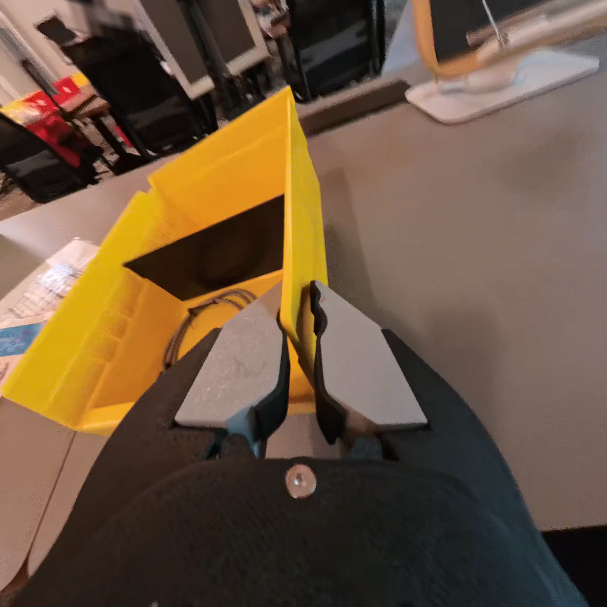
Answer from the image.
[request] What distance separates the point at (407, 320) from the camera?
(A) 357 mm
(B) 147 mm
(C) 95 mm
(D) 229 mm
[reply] D
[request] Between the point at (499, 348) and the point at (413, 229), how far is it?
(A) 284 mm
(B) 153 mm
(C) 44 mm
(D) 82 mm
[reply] B
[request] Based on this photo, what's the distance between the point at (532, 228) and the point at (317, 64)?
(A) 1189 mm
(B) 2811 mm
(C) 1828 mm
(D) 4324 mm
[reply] C
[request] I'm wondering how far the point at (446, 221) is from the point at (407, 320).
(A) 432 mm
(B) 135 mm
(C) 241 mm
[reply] B
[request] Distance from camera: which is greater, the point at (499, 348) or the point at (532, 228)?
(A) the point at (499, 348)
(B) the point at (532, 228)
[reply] B
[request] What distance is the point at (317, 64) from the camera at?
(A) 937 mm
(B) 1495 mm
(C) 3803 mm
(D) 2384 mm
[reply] B
